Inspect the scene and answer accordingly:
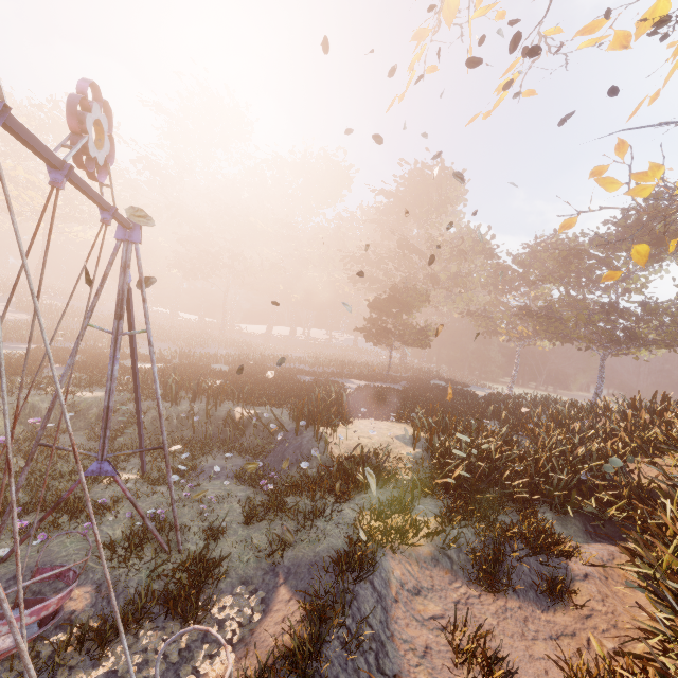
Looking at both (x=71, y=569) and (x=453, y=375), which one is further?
(x=453, y=375)

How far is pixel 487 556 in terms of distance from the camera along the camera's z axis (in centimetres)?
710

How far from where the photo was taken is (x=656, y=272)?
3058cm

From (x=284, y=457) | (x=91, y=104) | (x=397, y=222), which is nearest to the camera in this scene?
(x=91, y=104)

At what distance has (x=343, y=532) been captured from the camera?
7340mm

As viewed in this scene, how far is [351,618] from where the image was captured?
17.1 feet

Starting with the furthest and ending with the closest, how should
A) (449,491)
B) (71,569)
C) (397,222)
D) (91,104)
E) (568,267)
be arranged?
1. (397,222)
2. (568,267)
3. (449,491)
4. (71,569)
5. (91,104)

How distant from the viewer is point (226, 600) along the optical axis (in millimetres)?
5773

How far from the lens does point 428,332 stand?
95.5 feet

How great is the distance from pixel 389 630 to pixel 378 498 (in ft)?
10.1

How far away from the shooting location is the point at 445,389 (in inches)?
1081

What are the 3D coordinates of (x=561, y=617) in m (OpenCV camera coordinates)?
(4.14, 5.17, 6.30)

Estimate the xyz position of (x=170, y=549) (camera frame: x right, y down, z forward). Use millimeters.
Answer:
(-3252, 4047, 6523)

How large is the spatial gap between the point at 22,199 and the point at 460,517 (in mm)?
59942

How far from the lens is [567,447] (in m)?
11.1

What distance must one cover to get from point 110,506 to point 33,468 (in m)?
3.02

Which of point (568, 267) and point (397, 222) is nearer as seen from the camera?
point (568, 267)

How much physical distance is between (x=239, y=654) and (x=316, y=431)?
6689 millimetres

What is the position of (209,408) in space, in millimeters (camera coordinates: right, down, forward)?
(-5368, 2870, 14023)

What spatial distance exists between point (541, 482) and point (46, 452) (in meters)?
15.0

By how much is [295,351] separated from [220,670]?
193 feet

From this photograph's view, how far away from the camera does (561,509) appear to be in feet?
30.9

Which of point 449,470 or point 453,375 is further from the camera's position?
point 453,375
